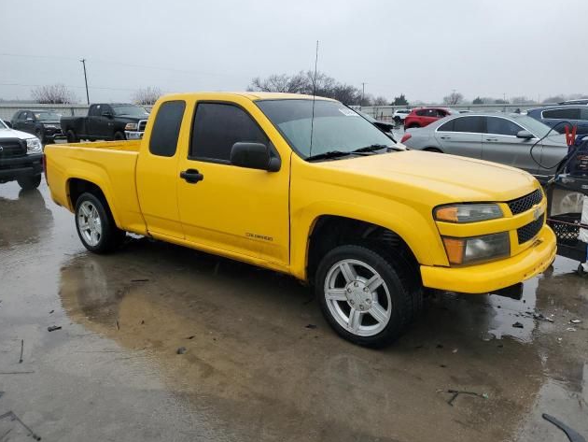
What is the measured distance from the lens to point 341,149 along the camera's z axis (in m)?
4.07

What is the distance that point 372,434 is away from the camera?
8.69 ft

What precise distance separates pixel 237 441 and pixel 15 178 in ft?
30.3

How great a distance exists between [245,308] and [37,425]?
189 cm

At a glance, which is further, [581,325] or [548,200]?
[548,200]

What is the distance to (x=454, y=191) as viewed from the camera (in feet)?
10.3

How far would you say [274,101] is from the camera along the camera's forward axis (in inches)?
170

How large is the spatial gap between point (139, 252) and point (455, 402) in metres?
4.17

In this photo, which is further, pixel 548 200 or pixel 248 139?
pixel 548 200

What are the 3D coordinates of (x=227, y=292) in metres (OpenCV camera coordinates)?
(-0.64, 0.69, 4.61)

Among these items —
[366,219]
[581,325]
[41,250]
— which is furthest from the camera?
[41,250]

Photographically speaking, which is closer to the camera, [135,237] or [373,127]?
[373,127]

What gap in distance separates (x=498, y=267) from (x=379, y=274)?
2.56 ft

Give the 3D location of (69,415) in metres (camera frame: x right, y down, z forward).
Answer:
(-1.32, 1.14, 2.82)

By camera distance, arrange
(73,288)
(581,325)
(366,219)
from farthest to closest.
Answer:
(73,288) > (581,325) > (366,219)

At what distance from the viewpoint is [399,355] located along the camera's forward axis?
3479 millimetres

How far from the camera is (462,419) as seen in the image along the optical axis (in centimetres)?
279

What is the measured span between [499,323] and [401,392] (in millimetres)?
1416

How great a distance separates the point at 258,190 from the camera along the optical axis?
3.88 metres

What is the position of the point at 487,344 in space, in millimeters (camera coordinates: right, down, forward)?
(1475, 938, 3651)

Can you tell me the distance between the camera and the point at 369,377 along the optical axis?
3.20 meters

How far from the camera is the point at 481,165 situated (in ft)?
13.2

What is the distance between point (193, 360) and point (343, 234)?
4.82 feet
